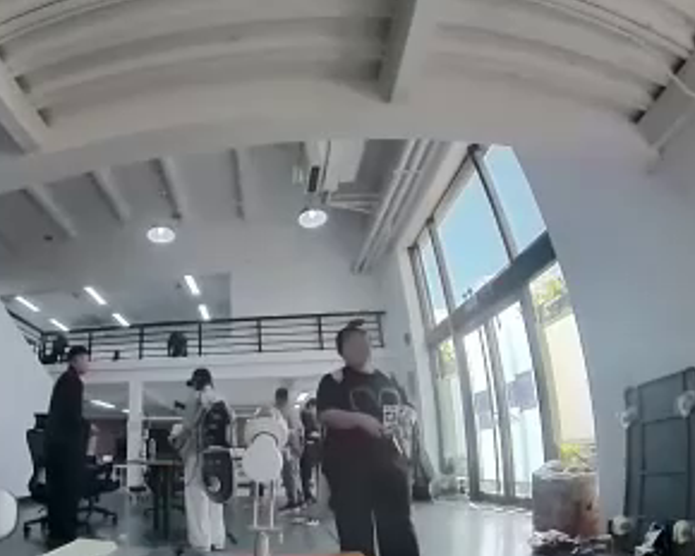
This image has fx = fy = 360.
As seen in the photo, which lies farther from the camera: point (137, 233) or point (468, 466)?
Point (137, 233), it's more distant.
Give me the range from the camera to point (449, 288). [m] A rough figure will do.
That's 6.2 meters.
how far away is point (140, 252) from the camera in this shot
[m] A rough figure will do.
7.2 meters or so.
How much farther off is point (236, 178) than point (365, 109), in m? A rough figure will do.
5.0 meters farther.
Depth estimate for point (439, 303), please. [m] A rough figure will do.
Maybe 6.6 meters.
